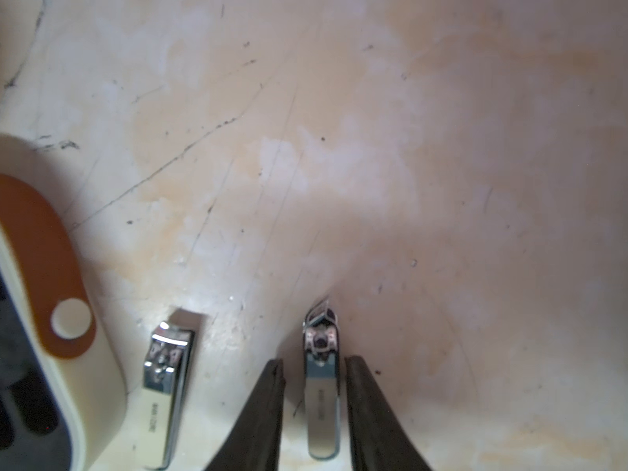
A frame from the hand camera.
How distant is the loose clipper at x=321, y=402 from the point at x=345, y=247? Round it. I'd say 5 centimeters.
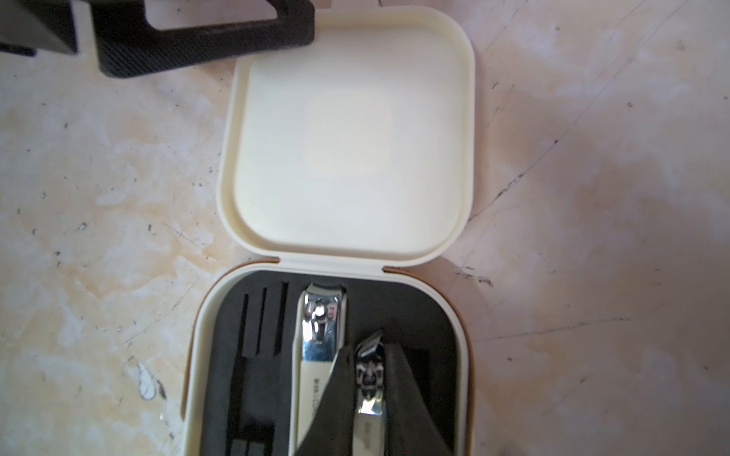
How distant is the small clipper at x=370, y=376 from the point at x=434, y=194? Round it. I'd say 7 centimeters.
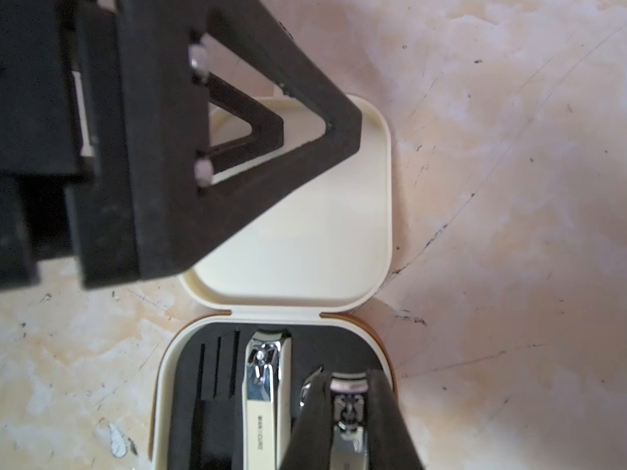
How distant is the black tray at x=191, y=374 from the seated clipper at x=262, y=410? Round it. I'd say 4 centimeters.
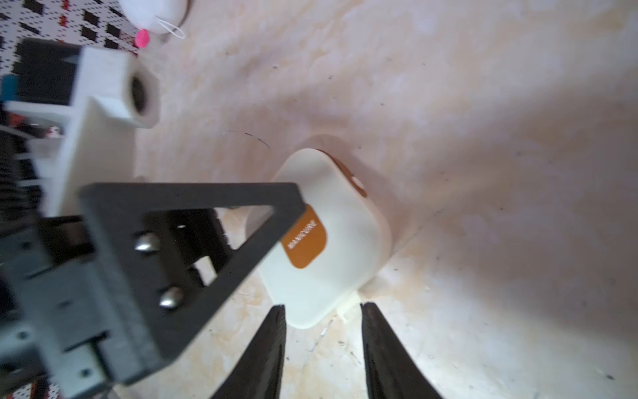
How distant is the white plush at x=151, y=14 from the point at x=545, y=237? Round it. I'd say 49 centimeters.
